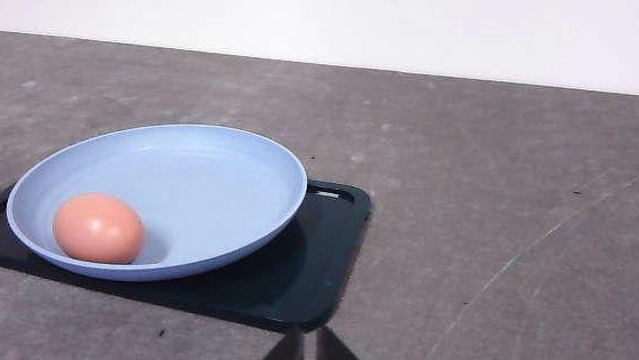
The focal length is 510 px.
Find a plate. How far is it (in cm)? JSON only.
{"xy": [212, 191], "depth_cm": 39.7}
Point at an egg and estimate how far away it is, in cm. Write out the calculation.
Position in the image: (96, 228)
Endpoints: (52, 224), (143, 231)
Apparent size = √((143 - 52)² + (231 - 224)²) = 91 px
Physical size ≈ 5.2 cm
Depth = focal length · physical size / apparent size = 510 · 5.2 / 91 = 29.1 cm
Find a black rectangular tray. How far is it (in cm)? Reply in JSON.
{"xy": [286, 285], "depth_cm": 31.7}
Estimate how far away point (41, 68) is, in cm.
66.6
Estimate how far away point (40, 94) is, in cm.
58.9
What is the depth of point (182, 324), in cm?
29.3
